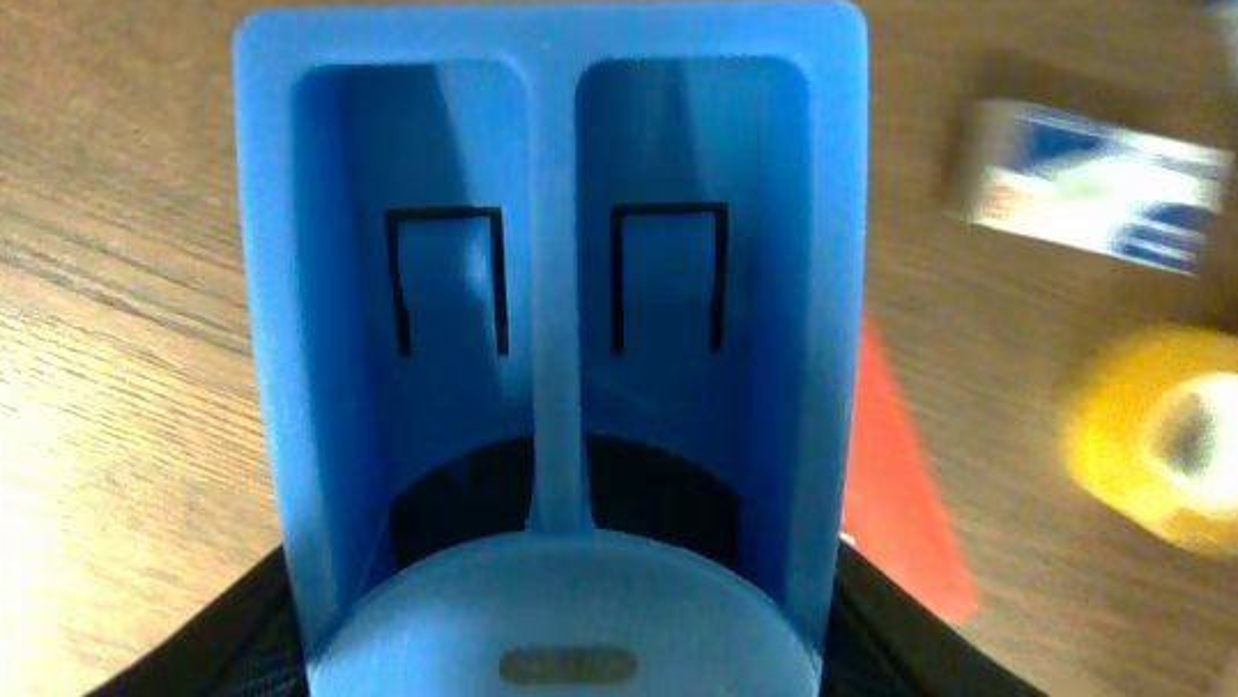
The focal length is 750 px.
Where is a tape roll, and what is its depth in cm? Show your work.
Position in the image: (1188, 406)
Opposite edges: (1187, 327), (1187, 548)
Apparent size = 548 − 327 = 221 px
Physical size ≈ 6.0 cm
Distance = focal length × physical size ÷ apparent size = 750 × 6.0 ÷ 221 = 20.4 cm
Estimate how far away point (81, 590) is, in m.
0.199
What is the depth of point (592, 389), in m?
0.074
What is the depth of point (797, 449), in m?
0.065
